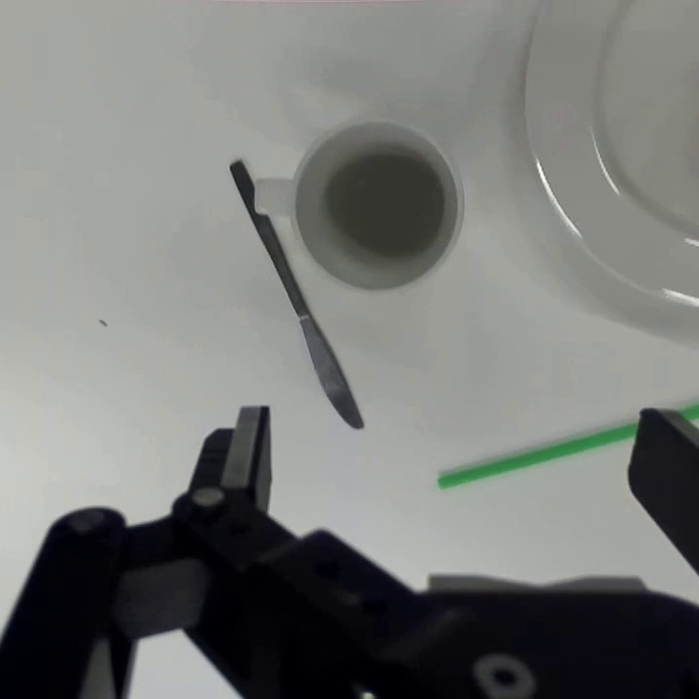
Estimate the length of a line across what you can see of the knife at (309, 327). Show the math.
Actual span ≈ 20.1 cm
Edges: (238, 160), (352, 426)
Span in the image = √((352 - 238)² + (426 - 160)²) = 289 px
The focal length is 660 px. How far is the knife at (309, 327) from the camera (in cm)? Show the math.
Depth = focal length · actual span / span in the image = 660 · 20.1 / 289 = 45.9 cm
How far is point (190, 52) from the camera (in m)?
0.442
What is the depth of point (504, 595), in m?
0.086
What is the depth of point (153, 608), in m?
0.110
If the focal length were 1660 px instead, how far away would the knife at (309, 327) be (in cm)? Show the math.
Depth = focal length · actual span / span in the image = 1660 · 20.1 / 289 = 115.5 cm
